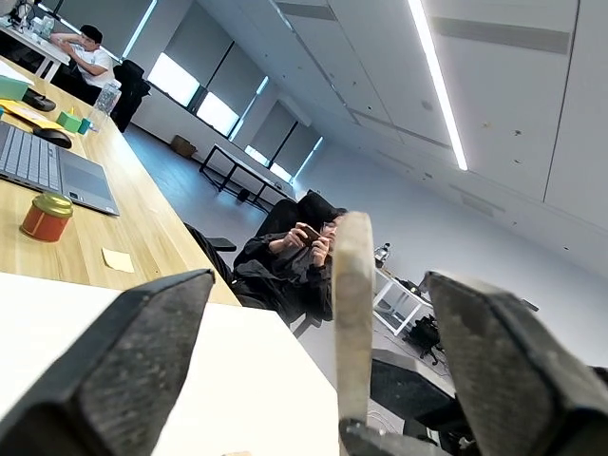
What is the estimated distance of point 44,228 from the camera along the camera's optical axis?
441 millimetres

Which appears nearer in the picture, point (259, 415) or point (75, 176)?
point (259, 415)

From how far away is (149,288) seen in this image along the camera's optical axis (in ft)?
0.220

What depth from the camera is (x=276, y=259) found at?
125.1 cm

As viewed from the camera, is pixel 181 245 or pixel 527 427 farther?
pixel 181 245

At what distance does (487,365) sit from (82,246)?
608mm

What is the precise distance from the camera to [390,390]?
168 millimetres

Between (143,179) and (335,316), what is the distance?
1.108 m

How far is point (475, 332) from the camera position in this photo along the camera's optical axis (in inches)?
2.65

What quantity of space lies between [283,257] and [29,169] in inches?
32.91

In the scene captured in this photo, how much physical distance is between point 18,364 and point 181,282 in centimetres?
35.4

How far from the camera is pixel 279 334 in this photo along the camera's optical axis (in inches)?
26.35

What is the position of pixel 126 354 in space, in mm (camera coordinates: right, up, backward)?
(-35, -19, -54)

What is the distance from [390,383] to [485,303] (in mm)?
121

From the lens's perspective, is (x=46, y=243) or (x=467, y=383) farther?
(x=46, y=243)

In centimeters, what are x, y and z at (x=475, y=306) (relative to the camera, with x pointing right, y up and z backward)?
(3.8, -1.3, -6.7)

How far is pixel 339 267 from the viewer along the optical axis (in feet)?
0.281

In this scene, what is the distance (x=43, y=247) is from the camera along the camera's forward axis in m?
0.436

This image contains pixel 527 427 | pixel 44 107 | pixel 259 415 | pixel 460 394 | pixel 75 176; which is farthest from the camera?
pixel 44 107

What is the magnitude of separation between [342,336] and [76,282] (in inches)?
19.11

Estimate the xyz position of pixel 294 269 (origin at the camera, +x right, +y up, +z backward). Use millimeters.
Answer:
(-81, -82, -1230)

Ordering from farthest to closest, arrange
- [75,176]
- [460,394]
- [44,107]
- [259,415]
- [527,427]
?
[44,107] > [75,176] > [259,415] > [460,394] > [527,427]

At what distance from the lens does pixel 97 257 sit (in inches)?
19.34
